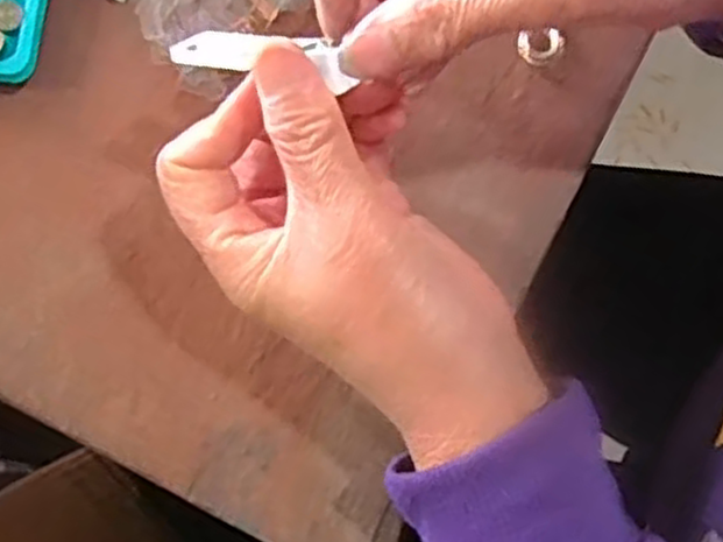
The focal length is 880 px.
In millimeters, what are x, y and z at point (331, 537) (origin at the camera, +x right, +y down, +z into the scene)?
(-9, 86, 281)

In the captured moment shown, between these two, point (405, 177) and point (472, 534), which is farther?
point (405, 177)

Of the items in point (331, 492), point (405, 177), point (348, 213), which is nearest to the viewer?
point (348, 213)

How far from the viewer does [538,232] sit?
0.994 ft

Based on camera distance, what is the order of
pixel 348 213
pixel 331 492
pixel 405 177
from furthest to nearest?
1. pixel 405 177
2. pixel 331 492
3. pixel 348 213

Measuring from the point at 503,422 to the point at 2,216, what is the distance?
18.9 centimetres

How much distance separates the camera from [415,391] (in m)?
0.24

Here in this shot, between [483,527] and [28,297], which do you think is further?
[28,297]

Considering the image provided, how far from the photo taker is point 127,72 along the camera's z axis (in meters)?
0.33

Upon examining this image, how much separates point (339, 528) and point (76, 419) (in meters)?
0.10

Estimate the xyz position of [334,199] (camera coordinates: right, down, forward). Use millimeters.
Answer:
(-7, -19, 237)

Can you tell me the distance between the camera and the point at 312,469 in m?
0.29

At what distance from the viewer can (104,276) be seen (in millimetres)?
310

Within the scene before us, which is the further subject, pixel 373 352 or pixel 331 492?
pixel 331 492

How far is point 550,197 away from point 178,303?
0.14 metres

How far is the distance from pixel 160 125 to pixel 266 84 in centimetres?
9.6

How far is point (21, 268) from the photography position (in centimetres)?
30.9

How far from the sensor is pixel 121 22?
33.3cm

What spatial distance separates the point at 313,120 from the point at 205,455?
12.0 cm

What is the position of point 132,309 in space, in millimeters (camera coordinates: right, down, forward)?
(-79, 14, 307)

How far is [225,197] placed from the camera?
26.0 centimetres

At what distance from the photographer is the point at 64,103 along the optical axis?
325mm

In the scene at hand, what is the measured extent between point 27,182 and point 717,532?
0.27 m
